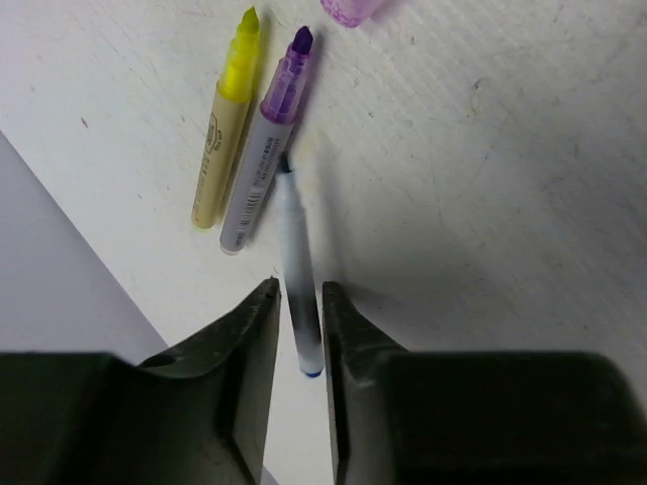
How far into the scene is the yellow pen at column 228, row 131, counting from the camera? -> The yellow pen at column 228, row 131 sits 5 inches from the camera.
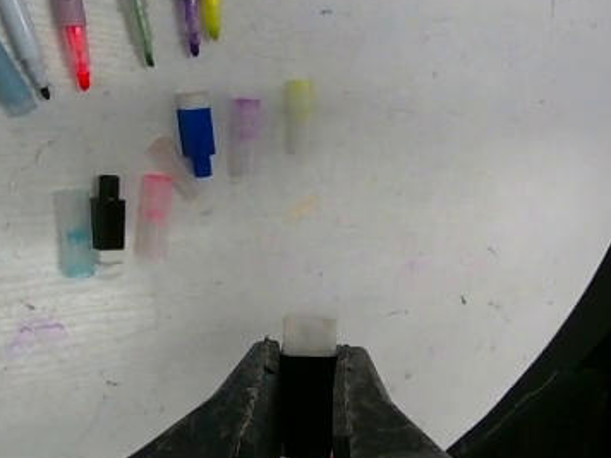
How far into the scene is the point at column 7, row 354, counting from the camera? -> The point at column 7, row 354 sits 12 inches from the camera.
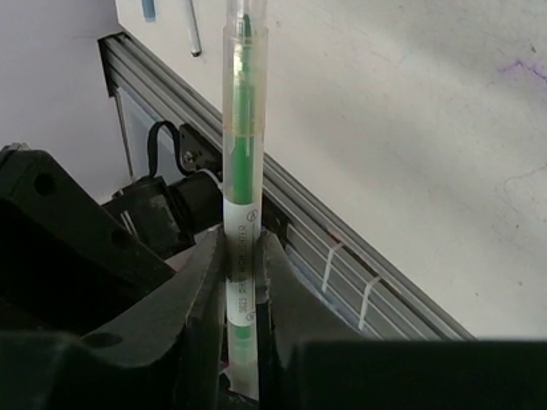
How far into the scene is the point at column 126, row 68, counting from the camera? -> The point at column 126, row 68 sits 28 inches from the camera.
